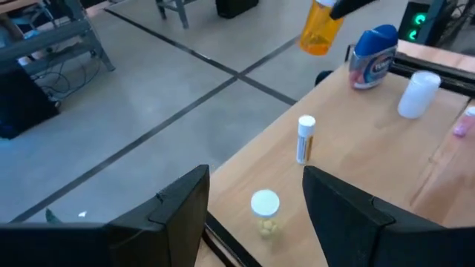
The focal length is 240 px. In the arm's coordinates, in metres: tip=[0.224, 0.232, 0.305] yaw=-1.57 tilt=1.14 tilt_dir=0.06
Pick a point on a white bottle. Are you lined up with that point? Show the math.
White bottle: pixel (418, 94)
Where the gripper would land if lowered straight down: below the picture
Gap right in the picture ≈ 0.213 m
Gap up in the picture ≈ 0.198 m
Picture right, in the arm's axes = (cos(yaw), sin(yaw)) = (cos(-1.57), sin(-1.57)) = (0.001, -1.000)
Picture up, in the arm's axes = (-sin(yaw), cos(yaw)) = (1.000, 0.001)
Move = gap right · picture right + gap up · picture up = 0.213 · (0.001, -1.000) + 0.198 · (1.000, 0.001) = (0.198, -0.213) m
New position = tip + move = (0.224, 0.232) + (0.198, -0.213) = (0.422, 0.019) m
Length of the move = √(0.198² + (-0.213)²) = 0.291 m
Lined up (within 0.02 m)? 0.291 ≥ 0.02, so no
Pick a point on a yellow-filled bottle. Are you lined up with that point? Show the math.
Yellow-filled bottle: pixel (265, 212)
Where the gripper would land if lowered straight down: below the picture
Gap right in the picture ≈ -0.002 m
Gap up in the picture ≈ 0.040 m
Picture right, in the arm's axes = (cos(yaw), sin(yaw)) = (cos(-1.57), sin(-1.57)) = (0.001, -1.000)
Picture up, in the arm's axes = (-sin(yaw), cos(yaw)) = (1.000, 0.001)
Move = gap right · picture right + gap up · picture up = -0.002 · (0.001, -1.000) + 0.040 · (1.000, 0.001) = (0.040, 0.002) m
New position = tip + move = (0.224, 0.232) + (0.040, 0.002) = (0.264, 0.234) m
Length of the move = √(0.040² + 0.002²) = 0.040 m
Lined up (within 0.02 m)? 0.040 ≥ 0.02, so no
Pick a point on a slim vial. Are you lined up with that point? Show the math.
Slim vial: pixel (304, 139)
Where the gripper would land if lowered straight down: below the picture
Gap right in the picture ≈ 0.050 m
Gap up in the picture ≈ 0.132 m
Picture right, in the arm's axes = (cos(yaw), sin(yaw)) = (cos(-1.57), sin(-1.57)) = (0.001, -1.000)
Picture up, in the arm's axes = (-sin(yaw), cos(yaw)) = (1.000, 0.001)
Move = gap right · picture right + gap up · picture up = 0.050 · (0.001, -1.000) + 0.132 · (1.000, 0.001) = (0.132, -0.050) m
New position = tip + move = (0.224, 0.232) + (0.132, -0.050) = (0.356, 0.182) m
Length of the move = √(0.132² + (-0.050)²) = 0.141 m
Lined up (within 0.02 m)? 0.141 ≥ 0.02, so no
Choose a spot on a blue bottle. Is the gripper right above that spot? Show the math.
Blue bottle: pixel (372, 56)
Where the gripper would land if lowered straight down: below the picture
Gap right in the picture ≈ 0.178 m
Gap up in the picture ≈ 0.272 m
Picture right, in the arm's axes = (cos(yaw), sin(yaw)) = (cos(-1.57), sin(-1.57)) = (0.001, -1.000)
Picture up, in the arm's axes = (-sin(yaw), cos(yaw)) = (1.000, 0.001)
Move = gap right · picture right + gap up · picture up = 0.178 · (0.001, -1.000) + 0.272 · (1.000, 0.001) = (0.272, -0.178) m
New position = tip + move = (0.224, 0.232) + (0.272, -0.178) = (0.496, 0.054) m
Length of the move = √(0.272² + (-0.178)²) = 0.325 m
Lined up (within 0.02 m)? 0.325 ≥ 0.02, so no
